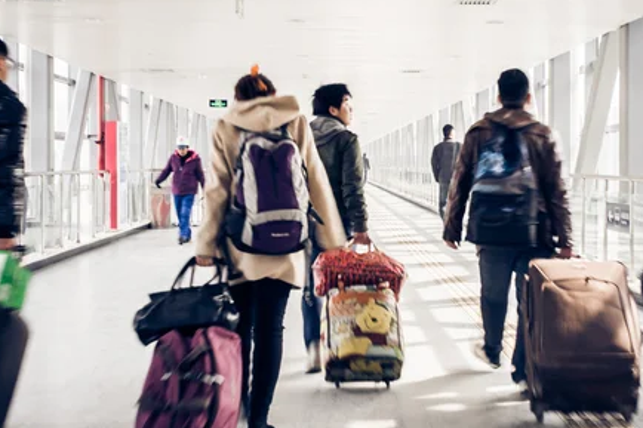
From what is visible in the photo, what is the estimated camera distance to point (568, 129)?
51.8 ft

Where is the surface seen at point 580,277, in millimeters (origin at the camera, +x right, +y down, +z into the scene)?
(1101, 271, 3611)

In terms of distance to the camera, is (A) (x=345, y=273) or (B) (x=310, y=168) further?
(A) (x=345, y=273)

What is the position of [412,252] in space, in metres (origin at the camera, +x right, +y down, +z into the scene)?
(1.19, 0.50, 11.03)

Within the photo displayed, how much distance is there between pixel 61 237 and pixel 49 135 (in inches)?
156

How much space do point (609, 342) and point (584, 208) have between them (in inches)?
206

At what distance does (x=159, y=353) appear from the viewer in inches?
118

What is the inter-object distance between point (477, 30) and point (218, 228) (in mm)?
8306

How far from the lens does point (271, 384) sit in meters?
3.34

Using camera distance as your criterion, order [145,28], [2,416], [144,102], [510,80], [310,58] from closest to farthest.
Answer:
[2,416]
[510,80]
[145,28]
[310,58]
[144,102]

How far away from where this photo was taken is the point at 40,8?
920 cm

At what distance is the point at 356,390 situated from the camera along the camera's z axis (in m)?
4.24

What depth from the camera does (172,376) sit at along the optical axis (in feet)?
9.62

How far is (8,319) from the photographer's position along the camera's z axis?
3.04m

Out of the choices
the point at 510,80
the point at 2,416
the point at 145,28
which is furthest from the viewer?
the point at 145,28

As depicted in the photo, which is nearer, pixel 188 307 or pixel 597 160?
pixel 188 307

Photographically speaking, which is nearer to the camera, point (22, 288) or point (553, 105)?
point (22, 288)

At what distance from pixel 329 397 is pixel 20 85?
12069 millimetres

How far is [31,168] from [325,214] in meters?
11.9

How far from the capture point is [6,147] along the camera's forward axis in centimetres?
312

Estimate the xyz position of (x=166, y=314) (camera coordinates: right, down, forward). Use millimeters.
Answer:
(-562, 366, 3052)

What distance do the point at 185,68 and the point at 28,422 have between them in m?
12.1

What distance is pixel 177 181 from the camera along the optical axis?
12099 millimetres
